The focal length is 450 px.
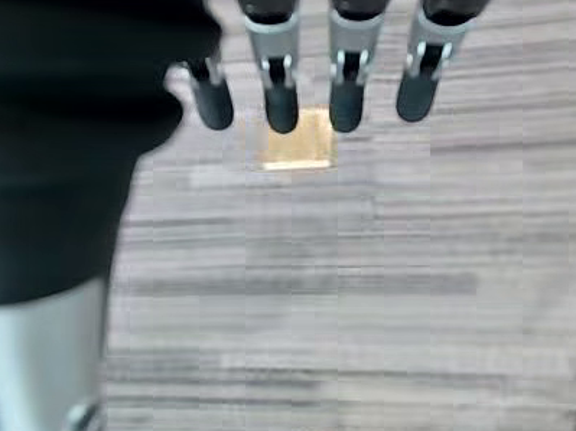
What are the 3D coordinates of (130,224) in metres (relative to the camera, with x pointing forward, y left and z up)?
(0.697, 0.232, -0.012)

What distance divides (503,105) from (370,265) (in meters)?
0.308

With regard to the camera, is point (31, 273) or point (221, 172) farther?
point (221, 172)

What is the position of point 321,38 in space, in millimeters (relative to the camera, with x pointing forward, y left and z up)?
(746, -56, 296)

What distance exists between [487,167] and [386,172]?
0.139 m

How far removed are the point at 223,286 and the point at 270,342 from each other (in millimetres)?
102

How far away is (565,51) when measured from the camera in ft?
2.142

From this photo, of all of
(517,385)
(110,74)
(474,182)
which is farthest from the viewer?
(474,182)

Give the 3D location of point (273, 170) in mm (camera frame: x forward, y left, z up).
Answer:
(683, 21, 68)

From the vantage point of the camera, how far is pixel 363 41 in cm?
14.7

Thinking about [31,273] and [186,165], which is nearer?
[31,273]

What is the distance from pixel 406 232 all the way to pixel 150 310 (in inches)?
14.35

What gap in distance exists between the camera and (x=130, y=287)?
662 millimetres

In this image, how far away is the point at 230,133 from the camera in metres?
0.719

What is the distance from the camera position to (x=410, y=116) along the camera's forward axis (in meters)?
0.167

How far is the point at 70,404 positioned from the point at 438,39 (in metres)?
0.120

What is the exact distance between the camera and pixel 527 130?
0.625m

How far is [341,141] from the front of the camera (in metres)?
0.679

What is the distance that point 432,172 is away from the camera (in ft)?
2.080

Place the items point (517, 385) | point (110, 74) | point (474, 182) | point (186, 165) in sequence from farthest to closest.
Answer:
point (186, 165) → point (474, 182) → point (517, 385) → point (110, 74)

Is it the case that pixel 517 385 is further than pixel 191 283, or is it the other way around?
pixel 191 283

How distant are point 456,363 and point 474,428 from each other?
7.0 centimetres

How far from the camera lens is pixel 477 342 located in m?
0.549
